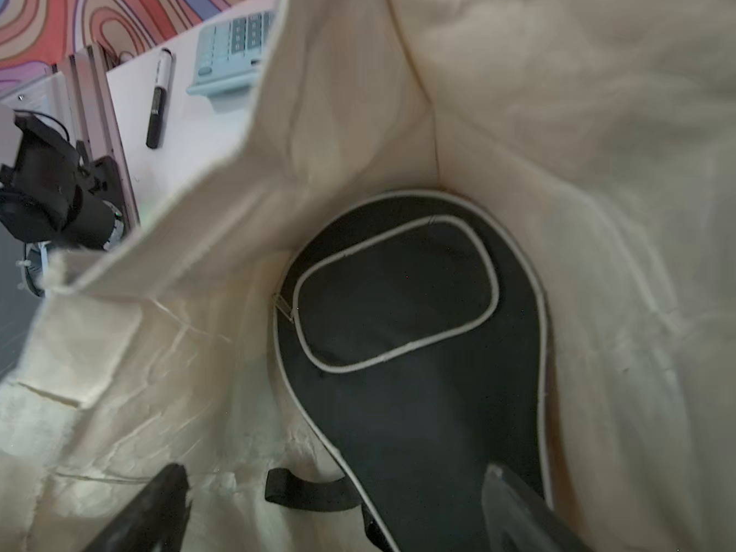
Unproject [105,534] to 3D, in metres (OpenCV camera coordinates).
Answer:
(-0.049, 0.045, 0.064)

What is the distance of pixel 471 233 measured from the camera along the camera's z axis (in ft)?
0.943

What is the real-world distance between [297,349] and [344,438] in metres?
0.073

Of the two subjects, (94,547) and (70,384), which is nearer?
(94,547)

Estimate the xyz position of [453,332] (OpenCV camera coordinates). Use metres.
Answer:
(0.062, 0.039, 0.283)

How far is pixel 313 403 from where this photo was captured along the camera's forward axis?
0.288 meters

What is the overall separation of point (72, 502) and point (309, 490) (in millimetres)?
181

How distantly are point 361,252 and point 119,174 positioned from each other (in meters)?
0.355

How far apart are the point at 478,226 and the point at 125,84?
1.694ft

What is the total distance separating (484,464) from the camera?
10.53 inches

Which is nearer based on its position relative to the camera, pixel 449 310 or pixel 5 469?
pixel 5 469

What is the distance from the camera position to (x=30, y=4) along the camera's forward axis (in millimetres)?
438

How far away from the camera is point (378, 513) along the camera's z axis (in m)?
0.274

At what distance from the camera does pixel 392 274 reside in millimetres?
292

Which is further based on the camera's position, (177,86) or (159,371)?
(177,86)

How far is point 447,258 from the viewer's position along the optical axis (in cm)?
28.8

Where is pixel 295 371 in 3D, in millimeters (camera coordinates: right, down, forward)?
(-59, 71, 291)

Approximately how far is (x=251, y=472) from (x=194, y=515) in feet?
0.162

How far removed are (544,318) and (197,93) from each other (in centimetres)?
44.9

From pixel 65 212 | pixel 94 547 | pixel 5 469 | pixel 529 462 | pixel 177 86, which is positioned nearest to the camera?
pixel 94 547

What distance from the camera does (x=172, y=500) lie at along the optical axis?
0.261 ft

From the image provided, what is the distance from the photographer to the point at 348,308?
0.290m

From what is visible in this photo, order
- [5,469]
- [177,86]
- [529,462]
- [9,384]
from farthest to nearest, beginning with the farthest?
[177,86], [529,462], [5,469], [9,384]
